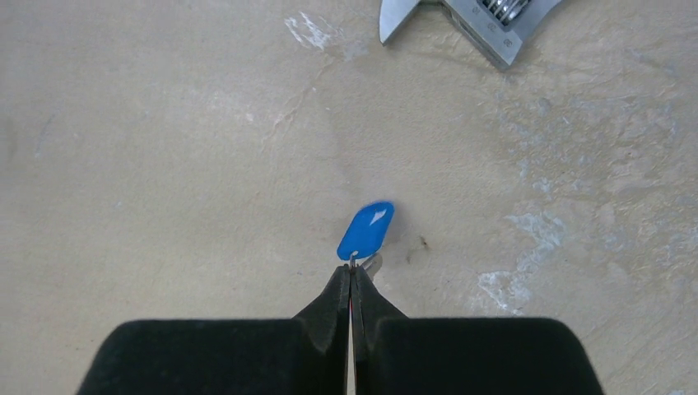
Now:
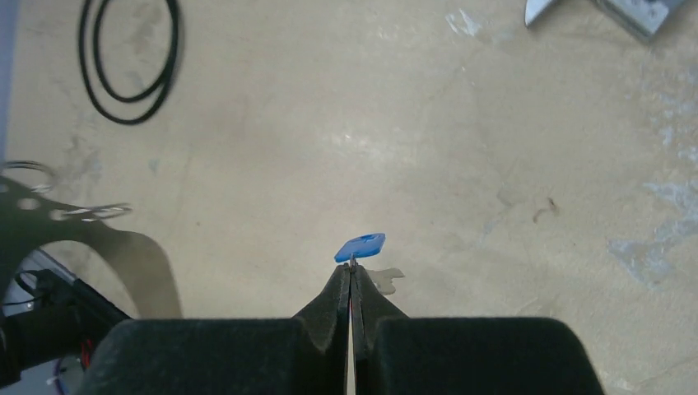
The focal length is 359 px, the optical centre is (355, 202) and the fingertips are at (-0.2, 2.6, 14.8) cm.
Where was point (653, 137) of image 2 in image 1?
[512, 169]
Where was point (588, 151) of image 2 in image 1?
[455, 185]
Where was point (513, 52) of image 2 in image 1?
[369, 71]
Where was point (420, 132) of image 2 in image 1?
[270, 168]
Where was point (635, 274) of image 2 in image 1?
[502, 303]
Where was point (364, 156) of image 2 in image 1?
[203, 200]
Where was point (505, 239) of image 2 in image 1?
[381, 283]
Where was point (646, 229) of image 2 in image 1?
[510, 259]
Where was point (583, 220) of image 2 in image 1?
[455, 257]
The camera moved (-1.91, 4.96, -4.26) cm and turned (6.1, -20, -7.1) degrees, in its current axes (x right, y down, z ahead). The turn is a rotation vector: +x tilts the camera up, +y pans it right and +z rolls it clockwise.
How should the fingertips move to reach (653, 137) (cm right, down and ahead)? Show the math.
Same point in image 1: (512, 169)
Lens distortion: small
Corrected for the turn = (512, 169) rotated by (-6.1, 20, 7.1) degrees = (698, 238)
Disparity in y = 238 - 137 = 101 px
Pixels from centre = 238 - 202 = 36 px
Depth = (focal length * move down - pixels from centre * move ahead) / disparity = (359 * 4.96 - 36 * (-4.26)) / 101 = (1780.64 - (-153.36)) / 101 = 1934 / 101 = 19.1 cm
Right of the camera ~ 16.1 cm
Down from the camera ~ -3.5 cm
From the fingertips = (right, down, depth) - fingertips = (16.1, -3.5, 19.1) - (-0.2, 2.6, 14.8) = (16.3, -6.1, 4.3) cm
Would the fingertips close on that exact spot? no
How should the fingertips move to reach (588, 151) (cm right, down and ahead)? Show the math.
Same point in image 1: (455, 185)
Lens distortion: small
Corrected for the turn = (455, 185) rotated by (-6.1, 20, 7.1) degrees = (611, 248)
Disparity in y = 248 - 151 = 97 px
Pixels from centre = 248 - 202 = 46 px
Depth = (focal length * move down - pixels from centre * move ahead) / disparity = (359 * 4.96 - 46 * (-4.26)) / 97 = (1780.64 - (-195.96)) / 97 = 1976.6 / 97 = 20.4 cm
Right of the camera ~ 13.4 cm
Down from the camera ~ -2.9 cm
From the fingertips = (right, down, depth) - fingertips = (13.4, -2.9, 20.4) - (-0.2, 2.6, 14.8) = (13.6, -5.5, 5.6) cm
Would the fingertips close on that exact spot? no
